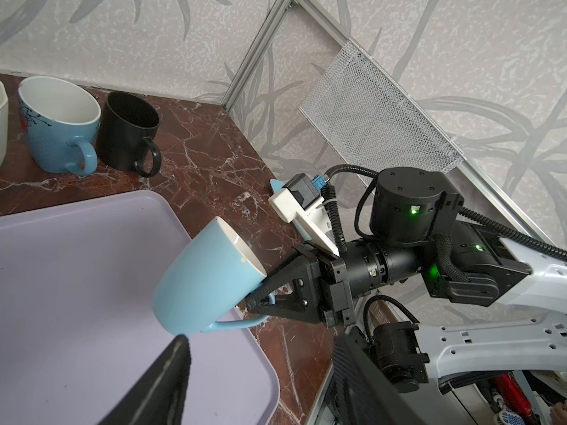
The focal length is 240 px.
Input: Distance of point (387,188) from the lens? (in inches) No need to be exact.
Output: around 9 in
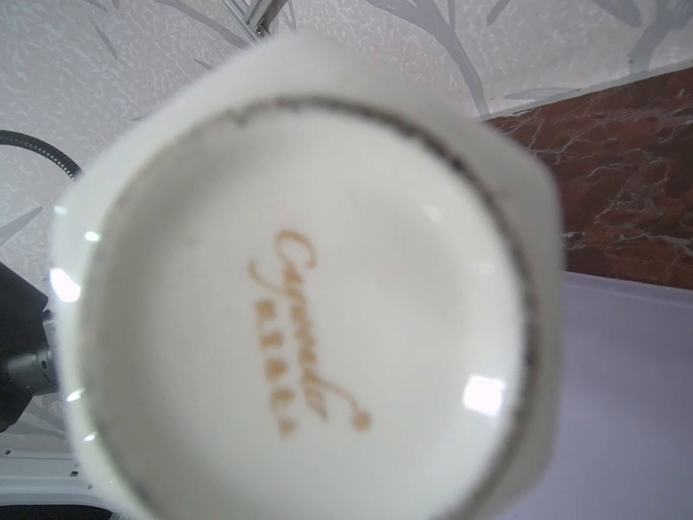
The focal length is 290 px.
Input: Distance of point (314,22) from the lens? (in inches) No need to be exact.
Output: around 24 in
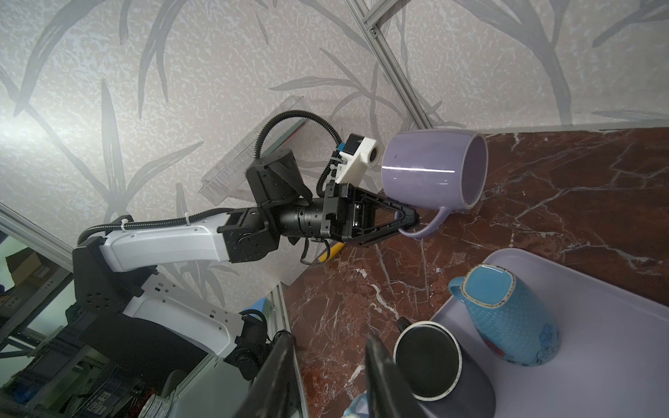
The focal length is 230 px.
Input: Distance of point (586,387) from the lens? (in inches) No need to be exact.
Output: around 9 in
